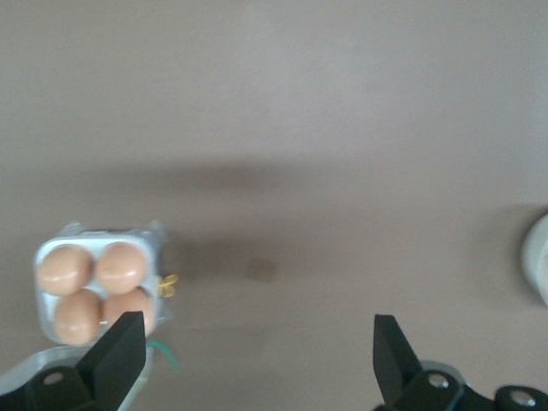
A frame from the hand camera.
- What is the current distance between the fingertips and the bowl seen at 538,250? (in inches) Round it. Tell me briefly.
- 13 inches.
- In the direction the fingers point, how far is the brown egg seen at 65,269 ahead of the jaws? (in inches) Round it. Tell me briefly.
- Estimated 6 inches.
- Sideways adjustment for the brown egg seen at 65,269? (in inches) Round it. Tell me briefly.
- Something like 7 inches left.
